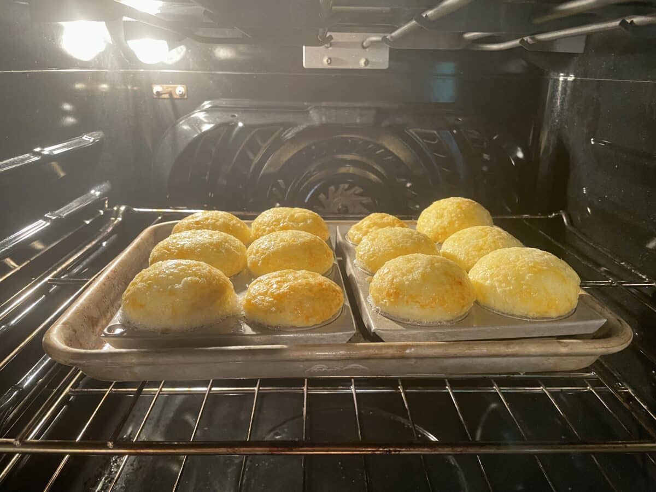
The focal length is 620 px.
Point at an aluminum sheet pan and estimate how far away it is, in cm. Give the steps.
Location: (299, 358)
Edge pixels: (47, 331), (630, 342)
Apparent size = √((630 − 47)² + (342 − 331)²) = 583 px
Actual size ≈ 44.6 cm
Depth = focal length × actual size ÷ apparent size = 620 × 44.6 ÷ 583 = 47.4 cm
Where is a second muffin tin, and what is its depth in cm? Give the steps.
Location: (464, 326)
Edge pixels: (356, 298), (596, 330)
Apparent size = √((596 − 356)² + (330 − 298)²) = 242 px
Actual size ≈ 20.2 cm
Depth = focal length × actual size ÷ apparent size = 620 × 20.2 ÷ 242 = 51.8 cm
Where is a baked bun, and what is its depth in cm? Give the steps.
Location: (179, 296)
Edge pixels: (122, 300), (234, 292)
Apparent size = √((234 − 122)² + (300 − 292)²) = 112 px
Actual size ≈ 9.3 cm
Depth = focal length × actual size ÷ apparent size = 620 × 9.3 ÷ 112 = 51.5 cm
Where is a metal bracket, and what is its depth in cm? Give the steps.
Location: (347, 53)
Edge pixels: (303, 53), (389, 52)
Apparent size = √((389 − 303)² + (53 − 52)²) = 86 px
Actual size ≈ 9.5 cm
Depth = focal length × actual size ÷ apparent size = 620 × 9.5 ÷ 86 = 68.5 cm
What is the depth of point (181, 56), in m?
0.69
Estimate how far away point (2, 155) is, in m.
0.50
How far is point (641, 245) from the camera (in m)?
0.56
